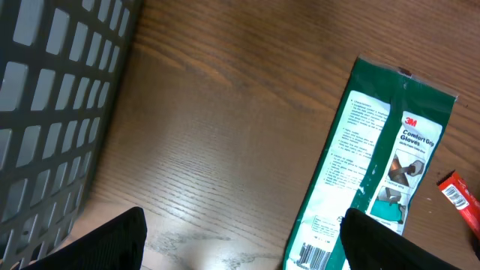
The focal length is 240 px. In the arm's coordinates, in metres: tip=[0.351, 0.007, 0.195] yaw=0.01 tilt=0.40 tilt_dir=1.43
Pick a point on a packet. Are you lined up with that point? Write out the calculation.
Packet: at (387, 130)
Spot straight below the gripper: (230, 151)
Gap right in the image ≈ 0.186 m
Gap up in the image ≈ 0.028 m
Image right, in the arm's axes = (cos(yaw), sin(yaw)) = (cos(0.01), sin(0.01)) = (1.000, 0.010)
Image up, in the arm's axes = (-sin(yaw), cos(yaw)) = (-0.010, 1.000)
Move = gap right × image right + gap up × image up = 0.186 × (1.000, 0.010) + 0.028 × (-0.010, 1.000) = (0.186, 0.030) m
Goal = tip + move = (0.351, 0.007) + (0.186, 0.030) = (0.537, 0.037) m
Distance to move = √(0.186² + 0.030²) = 0.188 m
Lined up (within 0.02 m)? 0.188 ≥ 0.02, so no
